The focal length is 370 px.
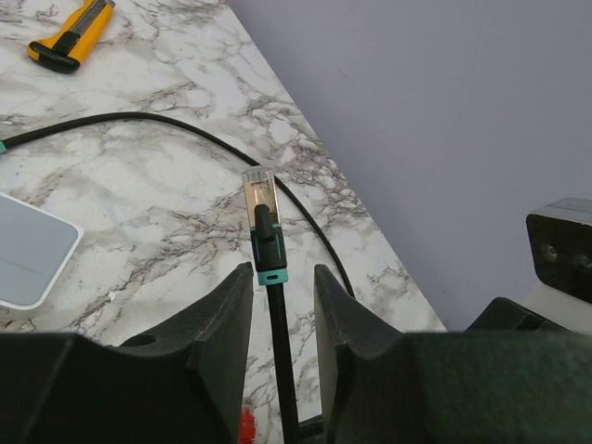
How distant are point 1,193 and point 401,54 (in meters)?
0.47

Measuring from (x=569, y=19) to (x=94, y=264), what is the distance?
1.683 feet

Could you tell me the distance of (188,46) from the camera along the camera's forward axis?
0.48 metres

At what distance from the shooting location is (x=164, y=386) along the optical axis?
5.1 cm

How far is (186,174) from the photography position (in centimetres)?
37.7

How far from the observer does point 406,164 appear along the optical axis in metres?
0.53

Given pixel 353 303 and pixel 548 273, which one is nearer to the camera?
pixel 353 303

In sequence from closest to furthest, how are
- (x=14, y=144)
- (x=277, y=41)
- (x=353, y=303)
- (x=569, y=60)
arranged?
(x=353, y=303) < (x=14, y=144) < (x=569, y=60) < (x=277, y=41)

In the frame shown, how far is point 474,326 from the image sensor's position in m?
0.17

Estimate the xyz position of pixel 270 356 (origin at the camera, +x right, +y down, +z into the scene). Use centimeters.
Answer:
(-2.3, 12.3, 33.2)

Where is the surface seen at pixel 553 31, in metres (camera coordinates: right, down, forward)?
(0.276, -0.205, 0.387)

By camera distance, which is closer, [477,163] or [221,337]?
[221,337]

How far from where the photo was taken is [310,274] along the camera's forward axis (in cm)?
41.4

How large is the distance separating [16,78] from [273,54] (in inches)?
15.62

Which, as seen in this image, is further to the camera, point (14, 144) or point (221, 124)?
point (221, 124)

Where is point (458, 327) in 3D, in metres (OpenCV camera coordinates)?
(0.245, 0.159, 0.542)

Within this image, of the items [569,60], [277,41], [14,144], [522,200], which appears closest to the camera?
[14,144]

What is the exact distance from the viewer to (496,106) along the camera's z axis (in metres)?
0.44

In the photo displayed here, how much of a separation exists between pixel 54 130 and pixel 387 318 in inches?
15.96

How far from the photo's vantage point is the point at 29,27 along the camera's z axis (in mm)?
350

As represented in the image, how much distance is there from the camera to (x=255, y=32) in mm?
632

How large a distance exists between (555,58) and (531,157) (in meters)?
0.11

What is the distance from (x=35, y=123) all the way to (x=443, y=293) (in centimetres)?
53.6
